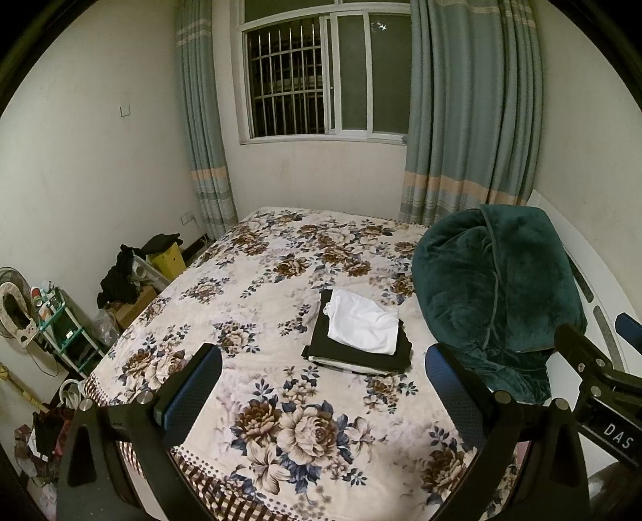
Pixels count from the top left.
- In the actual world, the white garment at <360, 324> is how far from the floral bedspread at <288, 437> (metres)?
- Roughly 0.432 metres.
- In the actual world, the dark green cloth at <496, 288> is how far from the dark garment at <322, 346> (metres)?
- Roughly 0.747 metres.
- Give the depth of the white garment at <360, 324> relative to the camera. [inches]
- Roughly 30.6 inches.
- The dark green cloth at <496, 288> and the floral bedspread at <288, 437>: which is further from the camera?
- The dark green cloth.
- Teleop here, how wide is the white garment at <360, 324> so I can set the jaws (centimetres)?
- Roughly 25.3 centimetres.
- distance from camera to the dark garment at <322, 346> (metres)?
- Roughly 0.742 metres.
